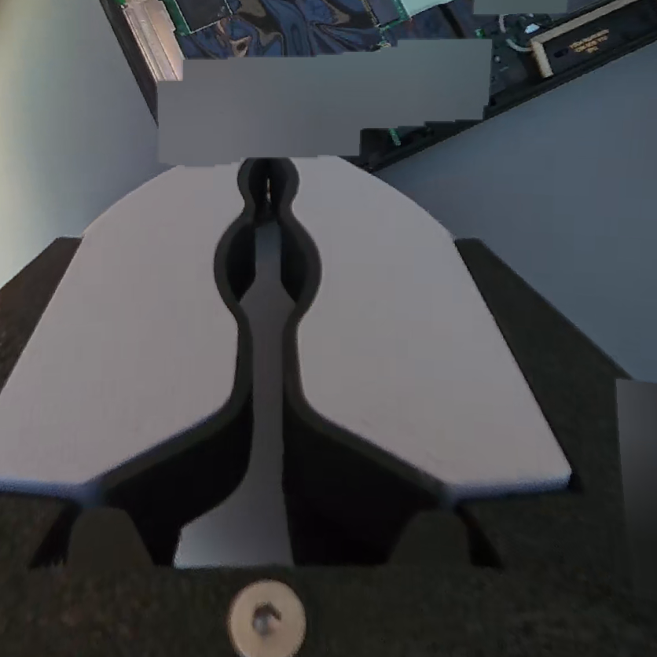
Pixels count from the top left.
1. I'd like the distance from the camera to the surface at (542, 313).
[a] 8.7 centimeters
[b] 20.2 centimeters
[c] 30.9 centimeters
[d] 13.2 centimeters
[a] 8.7 centimeters
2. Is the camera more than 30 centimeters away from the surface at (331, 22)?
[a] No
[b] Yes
[a] No
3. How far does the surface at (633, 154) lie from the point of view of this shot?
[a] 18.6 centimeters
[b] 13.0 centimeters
[a] 18.6 centimeters
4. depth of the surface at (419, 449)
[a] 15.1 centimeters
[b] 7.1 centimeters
[b] 7.1 centimeters
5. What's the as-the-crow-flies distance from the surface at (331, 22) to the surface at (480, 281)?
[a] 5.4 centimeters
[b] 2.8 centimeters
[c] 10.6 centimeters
[c] 10.6 centimeters
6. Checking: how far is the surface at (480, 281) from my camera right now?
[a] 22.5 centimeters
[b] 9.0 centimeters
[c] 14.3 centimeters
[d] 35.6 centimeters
[b] 9.0 centimeters
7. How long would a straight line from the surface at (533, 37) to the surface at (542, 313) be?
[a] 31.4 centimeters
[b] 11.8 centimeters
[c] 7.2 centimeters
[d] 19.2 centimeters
[b] 11.8 centimeters
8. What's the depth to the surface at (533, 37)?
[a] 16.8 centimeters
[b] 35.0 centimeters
[a] 16.8 centimeters
